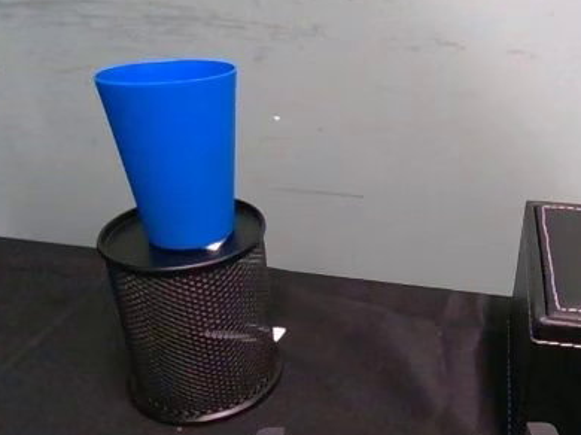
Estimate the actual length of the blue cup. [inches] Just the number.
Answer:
3.7
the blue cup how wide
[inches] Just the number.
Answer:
2.0
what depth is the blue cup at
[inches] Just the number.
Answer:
9.7
